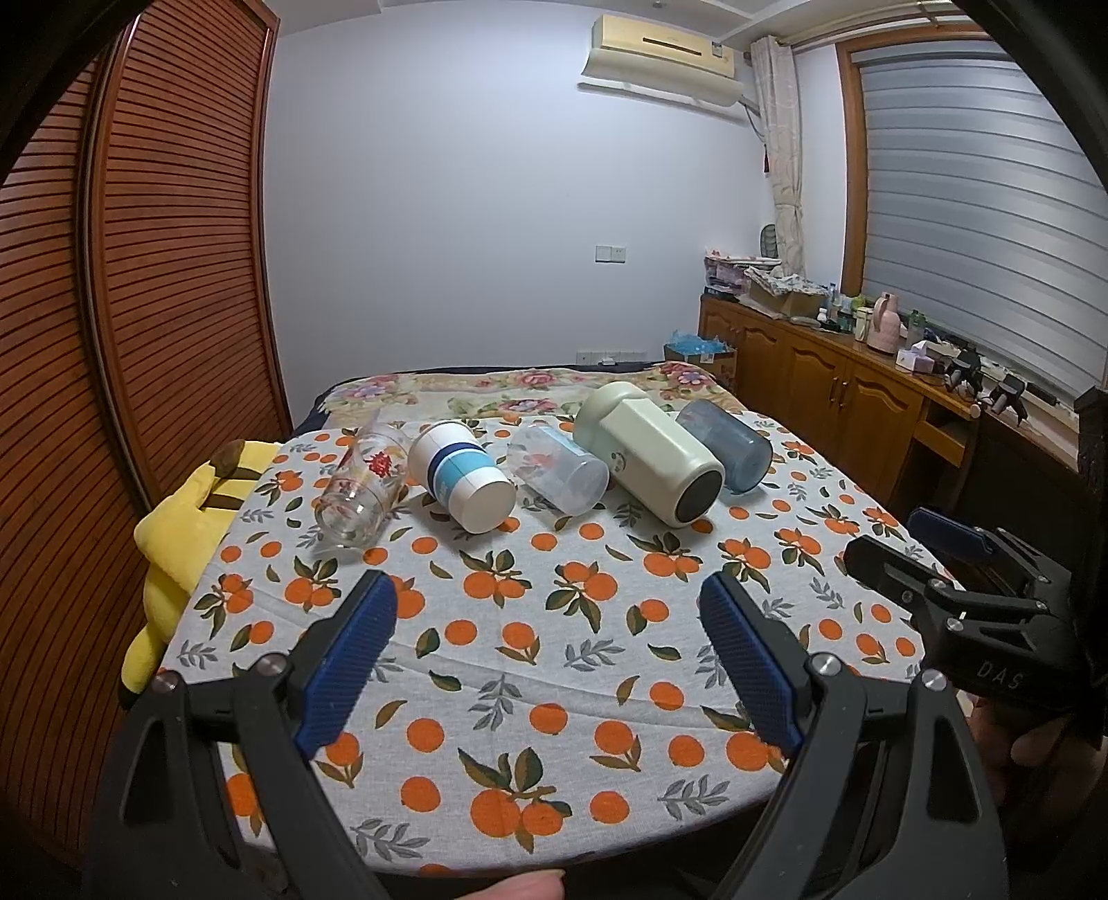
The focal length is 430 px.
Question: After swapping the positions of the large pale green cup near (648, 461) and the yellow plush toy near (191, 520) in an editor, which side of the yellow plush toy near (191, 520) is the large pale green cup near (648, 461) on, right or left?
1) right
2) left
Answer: 2

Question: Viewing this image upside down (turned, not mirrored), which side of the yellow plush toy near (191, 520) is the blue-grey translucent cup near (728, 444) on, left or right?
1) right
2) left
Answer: 2

